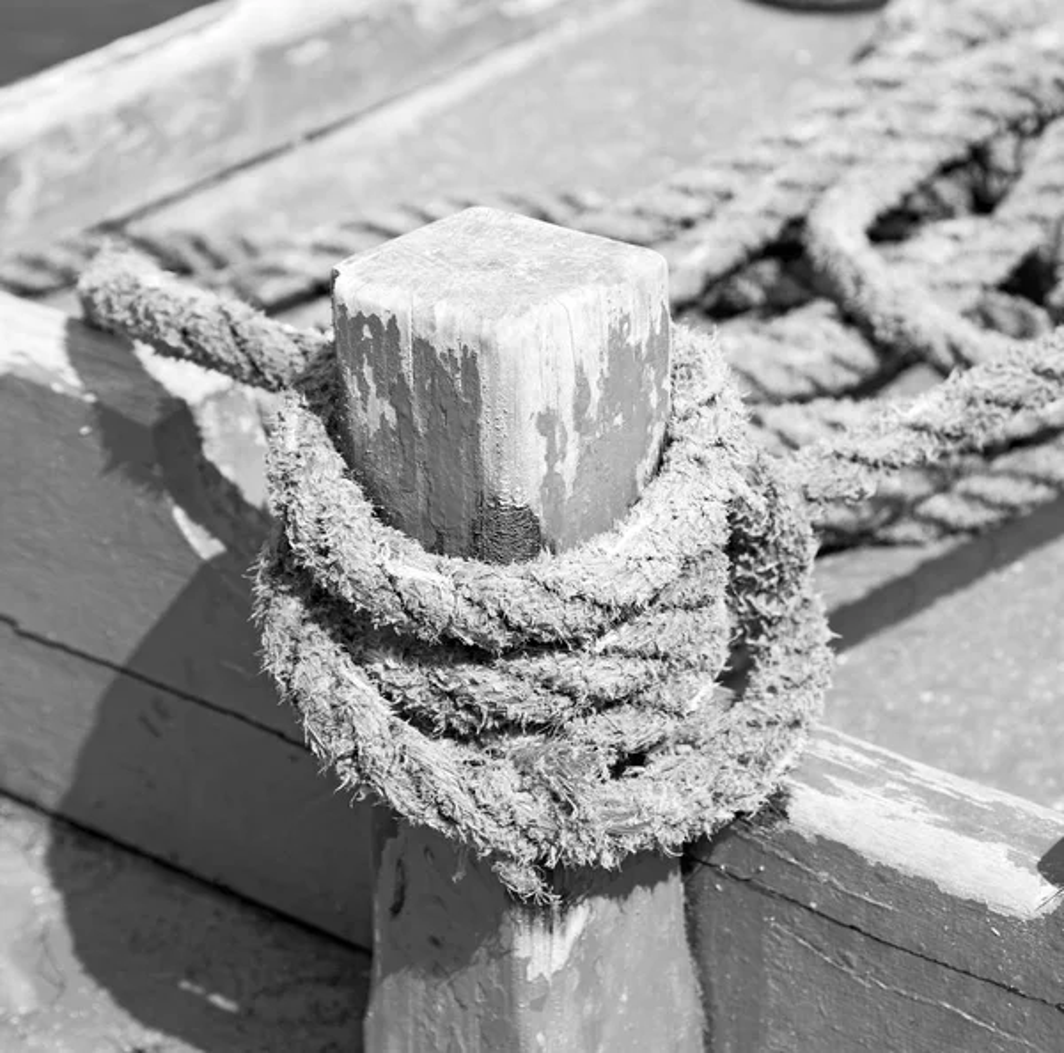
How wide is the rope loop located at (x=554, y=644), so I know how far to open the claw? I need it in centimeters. 20.7
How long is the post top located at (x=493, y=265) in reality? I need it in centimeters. 11.6
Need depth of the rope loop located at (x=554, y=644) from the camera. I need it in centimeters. 88.8
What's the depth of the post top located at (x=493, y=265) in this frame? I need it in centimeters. 86.4
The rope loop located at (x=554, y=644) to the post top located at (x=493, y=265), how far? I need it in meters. 0.139
